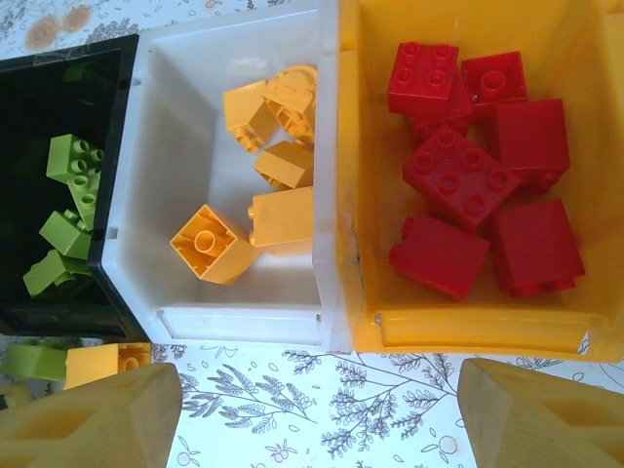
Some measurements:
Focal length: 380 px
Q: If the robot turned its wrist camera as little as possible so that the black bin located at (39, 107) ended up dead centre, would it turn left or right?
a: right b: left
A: b
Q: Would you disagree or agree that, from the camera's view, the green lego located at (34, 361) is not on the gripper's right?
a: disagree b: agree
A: b
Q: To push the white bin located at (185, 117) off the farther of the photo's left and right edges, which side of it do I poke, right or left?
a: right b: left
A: b
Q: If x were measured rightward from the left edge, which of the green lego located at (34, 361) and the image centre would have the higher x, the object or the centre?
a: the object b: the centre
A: b
